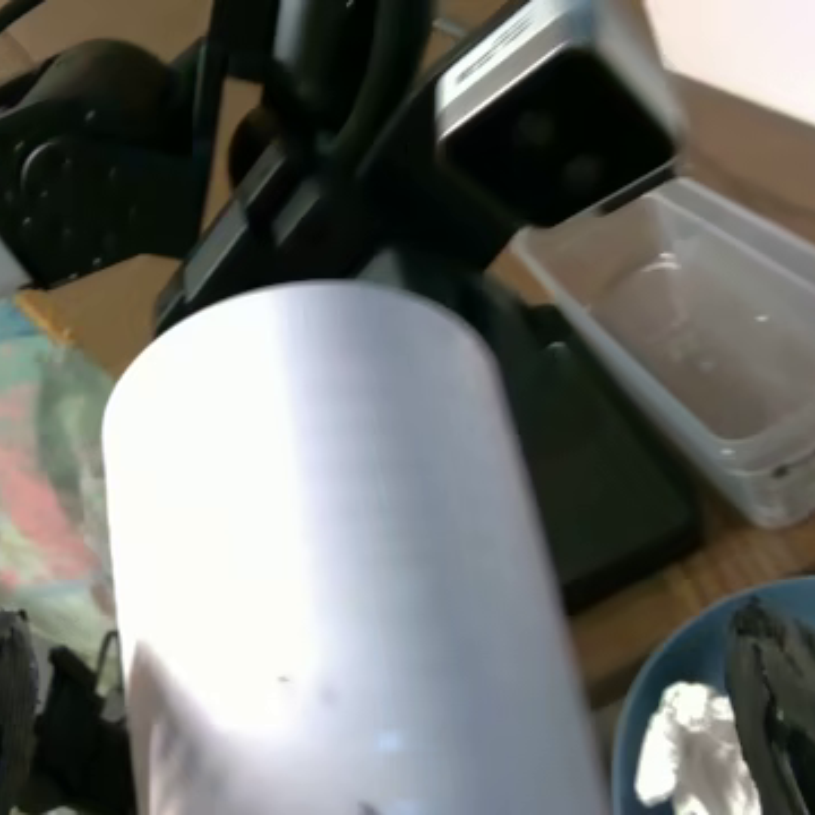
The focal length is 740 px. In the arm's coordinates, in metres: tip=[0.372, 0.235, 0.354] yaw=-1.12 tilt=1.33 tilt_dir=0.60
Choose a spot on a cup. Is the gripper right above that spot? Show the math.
Cup: at (327, 521)
Spot straight below the gripper: (364, 673)
Error right in the picture ≈ 0.006 m (measured parallel to the ground, though from here the point appears left of the landing spot)
Error up in the picture ≈ 0.010 m
Picture right, in the arm's axes = (cos(yaw), sin(yaw)) = (cos(-1.12), sin(-1.12)) = (0.436, -0.900)
Picture up, in the arm's axes = (-sin(yaw), cos(yaw)) = (0.900, 0.436)
Move = error right · picture right + error up · picture up = 0.006 · (0.436, -0.900) + 0.010 · (0.900, 0.436) = (0.012, -0.001) m
New position = tip + move = (0.372, 0.235) + (0.012, -0.001) = (0.384, 0.234) m
Length of the move = √(0.012² + (-0.001)²) = 0.012 m
Lined up (within 0.02 m)? 0.012 < 0.02, so yes
